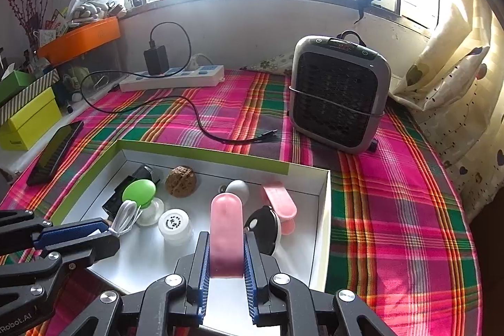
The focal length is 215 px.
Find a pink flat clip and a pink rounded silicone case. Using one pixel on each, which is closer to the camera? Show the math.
Pink flat clip: pixel (279, 201), depth ≈ 16.8 cm
Pink rounded silicone case: pixel (226, 229), depth ≈ 11.0 cm
Comparison: 11.0 < 16.8
Closer: pink rounded silicone case
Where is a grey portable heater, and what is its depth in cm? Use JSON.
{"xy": [338, 94], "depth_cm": 19.4}
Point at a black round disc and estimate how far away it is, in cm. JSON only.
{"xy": [262, 226], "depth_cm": 15.5}
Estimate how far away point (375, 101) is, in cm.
16.8
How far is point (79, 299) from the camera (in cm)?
14.1
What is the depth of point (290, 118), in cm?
26.1
